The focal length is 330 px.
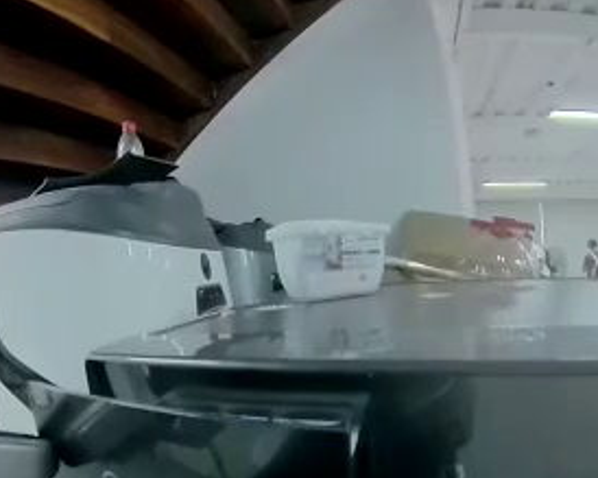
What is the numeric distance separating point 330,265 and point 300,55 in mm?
1502

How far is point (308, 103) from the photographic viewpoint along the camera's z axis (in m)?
1.592

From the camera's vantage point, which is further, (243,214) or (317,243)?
(243,214)

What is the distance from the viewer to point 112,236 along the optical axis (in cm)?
43.8

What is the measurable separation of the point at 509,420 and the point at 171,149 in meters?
1.794

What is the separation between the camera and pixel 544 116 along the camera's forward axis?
319.5cm

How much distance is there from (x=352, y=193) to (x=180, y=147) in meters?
0.876

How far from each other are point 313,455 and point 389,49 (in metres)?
1.826

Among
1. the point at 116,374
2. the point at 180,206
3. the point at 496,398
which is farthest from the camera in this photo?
the point at 180,206

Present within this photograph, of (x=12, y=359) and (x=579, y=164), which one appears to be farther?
(x=579, y=164)

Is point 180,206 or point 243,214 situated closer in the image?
point 180,206

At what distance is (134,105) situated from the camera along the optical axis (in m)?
1.379

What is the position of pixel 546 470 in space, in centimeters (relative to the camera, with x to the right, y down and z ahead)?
(9.9, 8.4, 8.7)

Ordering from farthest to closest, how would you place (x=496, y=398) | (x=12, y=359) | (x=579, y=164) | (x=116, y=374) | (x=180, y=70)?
(x=579, y=164)
(x=180, y=70)
(x=12, y=359)
(x=116, y=374)
(x=496, y=398)

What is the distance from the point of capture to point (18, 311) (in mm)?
378

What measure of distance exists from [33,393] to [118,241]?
33.5cm

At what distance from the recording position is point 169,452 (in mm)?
101

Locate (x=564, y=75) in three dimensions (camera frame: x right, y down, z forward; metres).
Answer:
(2.306, -1.646, 2.528)

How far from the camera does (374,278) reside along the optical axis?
0.443 meters

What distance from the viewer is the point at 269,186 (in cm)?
160.2

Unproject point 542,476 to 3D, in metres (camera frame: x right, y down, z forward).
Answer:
(0.098, 0.087, 0.087)

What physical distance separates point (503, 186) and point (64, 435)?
5.206m

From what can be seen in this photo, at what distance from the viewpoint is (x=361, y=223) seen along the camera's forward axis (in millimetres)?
433
